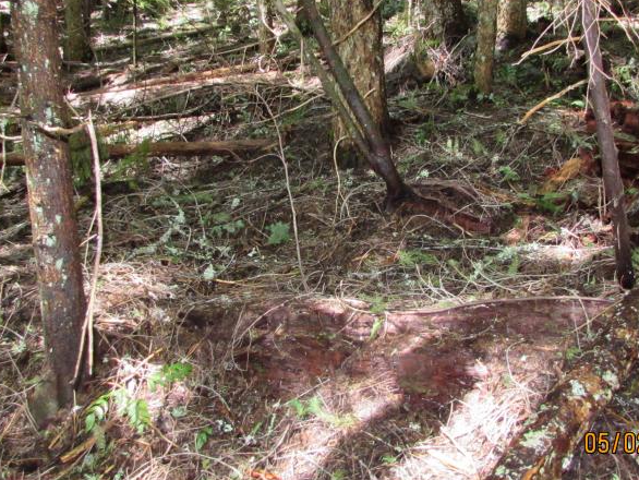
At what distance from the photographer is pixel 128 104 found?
786 cm

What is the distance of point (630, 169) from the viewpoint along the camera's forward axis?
4094 millimetres

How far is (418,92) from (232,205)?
3.19m

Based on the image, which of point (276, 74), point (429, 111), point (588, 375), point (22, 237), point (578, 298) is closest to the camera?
point (588, 375)

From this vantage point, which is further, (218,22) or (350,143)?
(218,22)

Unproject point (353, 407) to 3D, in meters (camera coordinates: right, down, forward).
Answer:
(0.19, 0.92, 3.10)

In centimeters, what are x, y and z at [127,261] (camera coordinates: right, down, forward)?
(-149, 16, 432)

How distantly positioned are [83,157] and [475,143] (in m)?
4.00

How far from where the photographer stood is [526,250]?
3.86 metres

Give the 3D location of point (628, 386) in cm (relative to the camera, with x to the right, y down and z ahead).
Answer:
(159, 75, 283)

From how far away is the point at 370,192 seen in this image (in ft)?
15.4

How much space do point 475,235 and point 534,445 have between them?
2041 millimetres

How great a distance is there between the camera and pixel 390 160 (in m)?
4.29

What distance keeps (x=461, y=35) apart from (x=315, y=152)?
339 cm

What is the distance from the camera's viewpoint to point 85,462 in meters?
3.16

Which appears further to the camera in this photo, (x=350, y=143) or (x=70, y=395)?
(x=350, y=143)

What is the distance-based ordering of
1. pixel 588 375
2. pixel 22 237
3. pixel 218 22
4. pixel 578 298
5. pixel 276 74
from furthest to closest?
pixel 218 22
pixel 276 74
pixel 22 237
pixel 578 298
pixel 588 375

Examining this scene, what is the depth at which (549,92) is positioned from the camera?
6393 millimetres

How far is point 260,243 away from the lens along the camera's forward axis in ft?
14.8

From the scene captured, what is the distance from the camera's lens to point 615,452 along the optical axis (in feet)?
8.64

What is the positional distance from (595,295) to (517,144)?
87.7 inches

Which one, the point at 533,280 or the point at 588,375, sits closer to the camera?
the point at 588,375

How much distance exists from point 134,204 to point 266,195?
1.31 metres
